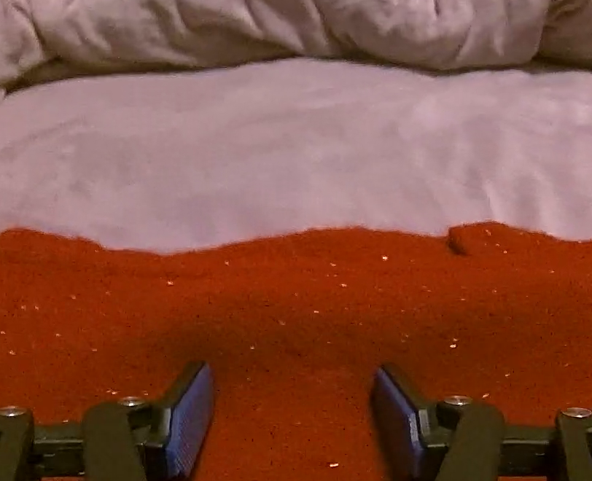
Q1. Tell me: the lilac bed sheet located at x=214, y=145 or pixel x=92, y=36, which is nearer the camera? (Use "N/A" if it's out of view.)
A1. the lilac bed sheet located at x=214, y=145

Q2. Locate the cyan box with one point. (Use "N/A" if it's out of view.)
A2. N/A

Q3. Is the crumpled lilac duvet located at x=178, y=6 set back farther from the camera than pixel x=217, y=162? (Use "N/A" if it's out of view.)
A3. yes

